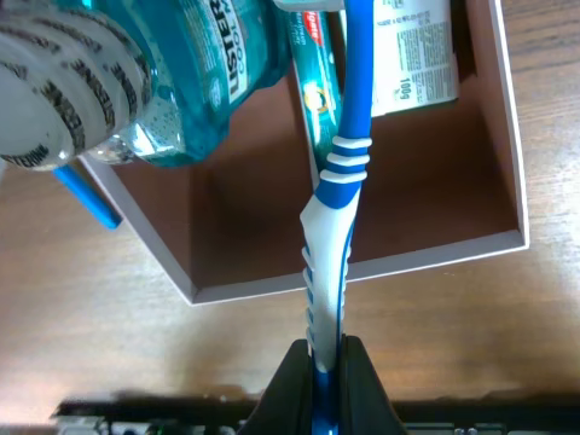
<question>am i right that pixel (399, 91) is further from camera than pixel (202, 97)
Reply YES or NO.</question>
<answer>YES</answer>
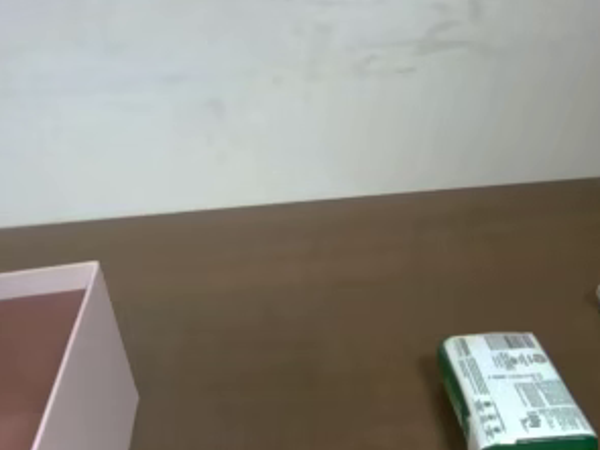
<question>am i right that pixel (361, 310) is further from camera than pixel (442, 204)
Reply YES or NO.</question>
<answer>NO</answer>
